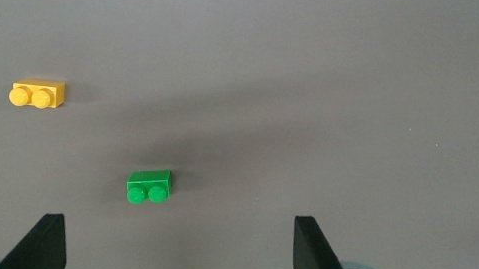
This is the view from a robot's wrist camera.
Along where the gripper points, the separation between its tips and the green brick near (153, 185) is 41.1 cm.
With respect to the fingers, the green brick near (153, 185) is located on the left.
